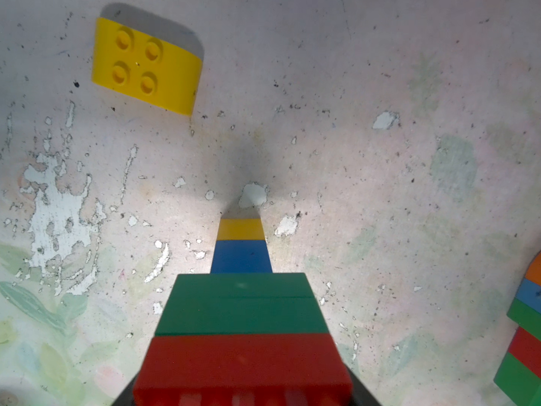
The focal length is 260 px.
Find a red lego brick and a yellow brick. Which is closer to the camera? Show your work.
Red lego brick: at (260, 389), depth ~ 6.4 cm
Yellow brick: at (141, 66), depth ~ 13.8 cm
Depths: 6.4 < 13.8
Closer: red lego brick
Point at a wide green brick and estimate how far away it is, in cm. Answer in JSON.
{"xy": [539, 397], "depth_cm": 22.1}
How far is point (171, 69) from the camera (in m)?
0.142
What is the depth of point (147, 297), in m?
0.216
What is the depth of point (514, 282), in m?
0.216
